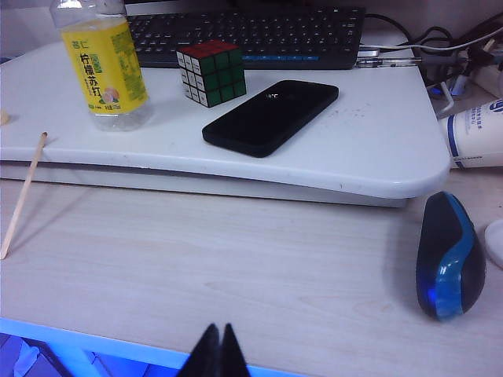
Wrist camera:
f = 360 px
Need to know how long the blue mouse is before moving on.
84 millimeters
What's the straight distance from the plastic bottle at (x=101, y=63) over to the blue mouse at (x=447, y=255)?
344 millimeters
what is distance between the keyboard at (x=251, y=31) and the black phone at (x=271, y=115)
255 millimeters
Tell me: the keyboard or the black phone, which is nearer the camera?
the black phone
